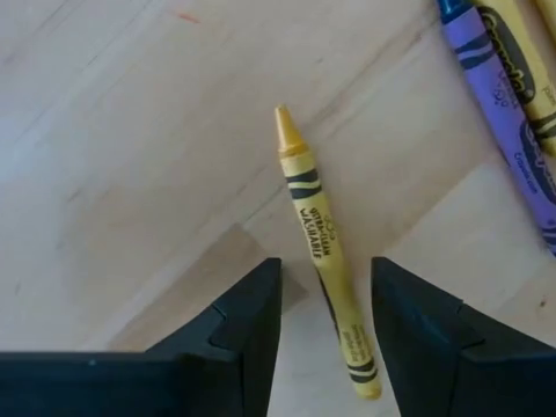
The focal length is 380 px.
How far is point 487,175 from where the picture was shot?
103mm

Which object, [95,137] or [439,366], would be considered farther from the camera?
[95,137]

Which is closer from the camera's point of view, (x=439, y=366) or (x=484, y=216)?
(x=439, y=366)

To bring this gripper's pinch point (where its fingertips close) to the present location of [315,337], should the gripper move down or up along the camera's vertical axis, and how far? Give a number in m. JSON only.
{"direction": "down", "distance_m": 0.018}

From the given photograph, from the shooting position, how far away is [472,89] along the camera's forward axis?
0.097 metres

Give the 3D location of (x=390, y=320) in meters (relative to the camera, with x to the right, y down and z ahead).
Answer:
(0.026, 0.026, 0.085)

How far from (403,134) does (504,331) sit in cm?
5.5

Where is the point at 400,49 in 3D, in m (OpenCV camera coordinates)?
(0.031, -0.040, 0.093)

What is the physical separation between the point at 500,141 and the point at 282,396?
9.7 centimetres

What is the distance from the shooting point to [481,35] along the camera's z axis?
0.297 ft

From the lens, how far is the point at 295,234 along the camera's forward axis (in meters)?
0.102

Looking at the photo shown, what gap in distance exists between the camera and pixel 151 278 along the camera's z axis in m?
0.101

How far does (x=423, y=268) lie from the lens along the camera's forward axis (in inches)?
4.26

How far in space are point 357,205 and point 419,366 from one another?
4.4 centimetres

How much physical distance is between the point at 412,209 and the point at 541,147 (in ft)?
0.135

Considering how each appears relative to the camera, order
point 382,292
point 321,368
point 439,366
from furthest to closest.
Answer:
point 321,368 > point 382,292 > point 439,366

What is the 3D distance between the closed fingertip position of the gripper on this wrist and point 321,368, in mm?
29

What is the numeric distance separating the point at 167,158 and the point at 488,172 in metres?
0.087

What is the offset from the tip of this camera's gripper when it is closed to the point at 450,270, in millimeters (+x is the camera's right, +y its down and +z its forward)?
(36, -1, 0)

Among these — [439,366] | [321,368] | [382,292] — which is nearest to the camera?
[439,366]

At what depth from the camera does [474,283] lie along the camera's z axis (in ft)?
0.364

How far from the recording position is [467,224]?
0.106 m

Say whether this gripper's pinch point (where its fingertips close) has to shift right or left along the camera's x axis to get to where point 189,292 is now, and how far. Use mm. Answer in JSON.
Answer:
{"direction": "left", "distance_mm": 39}

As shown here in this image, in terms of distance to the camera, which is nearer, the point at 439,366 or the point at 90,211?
the point at 439,366

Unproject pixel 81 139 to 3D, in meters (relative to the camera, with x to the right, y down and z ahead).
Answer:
(-0.047, -0.016, 0.091)

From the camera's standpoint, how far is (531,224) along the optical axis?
0.108 metres
